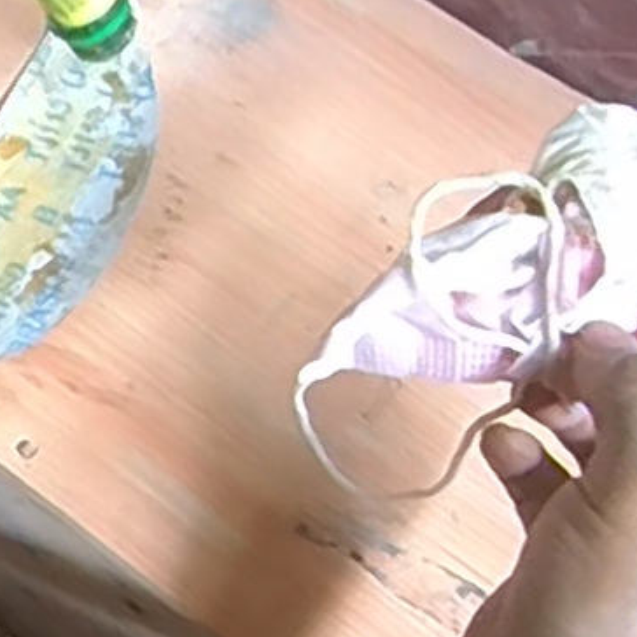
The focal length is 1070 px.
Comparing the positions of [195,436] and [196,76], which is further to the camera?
[196,76]

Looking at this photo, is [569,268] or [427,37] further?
[427,37]

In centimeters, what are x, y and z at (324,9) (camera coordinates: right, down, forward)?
(0.1, -13.9, 50.4)

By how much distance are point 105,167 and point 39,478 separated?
0.139 metres

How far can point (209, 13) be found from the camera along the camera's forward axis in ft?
1.615

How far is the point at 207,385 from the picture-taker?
0.391 meters

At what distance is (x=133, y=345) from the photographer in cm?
39.5

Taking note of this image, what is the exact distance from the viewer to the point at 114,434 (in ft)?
1.230

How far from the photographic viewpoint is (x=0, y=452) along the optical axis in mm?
364

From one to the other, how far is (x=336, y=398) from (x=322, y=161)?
0.112 m

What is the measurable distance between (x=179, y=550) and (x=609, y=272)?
0.168 meters

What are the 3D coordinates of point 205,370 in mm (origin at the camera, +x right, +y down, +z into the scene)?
(-42, 19, 394)

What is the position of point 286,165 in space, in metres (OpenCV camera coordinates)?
(-0.014, -0.063, 0.452)

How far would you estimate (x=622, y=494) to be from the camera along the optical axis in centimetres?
23.9

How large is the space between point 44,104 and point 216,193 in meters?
0.084

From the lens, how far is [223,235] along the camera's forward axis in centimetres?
42.8

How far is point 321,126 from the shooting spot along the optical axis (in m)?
0.466

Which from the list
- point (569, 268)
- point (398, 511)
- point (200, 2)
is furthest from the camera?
point (200, 2)

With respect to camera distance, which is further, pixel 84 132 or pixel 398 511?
pixel 84 132

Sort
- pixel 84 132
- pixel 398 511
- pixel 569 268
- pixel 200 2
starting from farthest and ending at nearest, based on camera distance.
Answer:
pixel 200 2, pixel 84 132, pixel 398 511, pixel 569 268

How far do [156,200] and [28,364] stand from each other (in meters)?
0.089

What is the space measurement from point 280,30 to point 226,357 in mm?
173

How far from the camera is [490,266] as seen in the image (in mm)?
275
